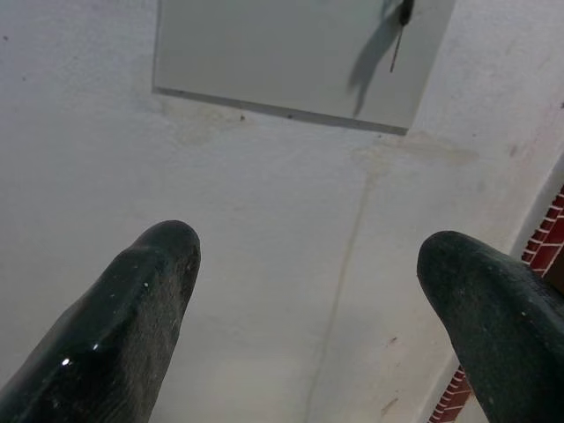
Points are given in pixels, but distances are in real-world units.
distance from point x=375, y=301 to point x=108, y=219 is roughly 41.8 centimetres
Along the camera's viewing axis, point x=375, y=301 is 58.7 centimetres out.
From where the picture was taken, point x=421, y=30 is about 39.7 centimetres away.
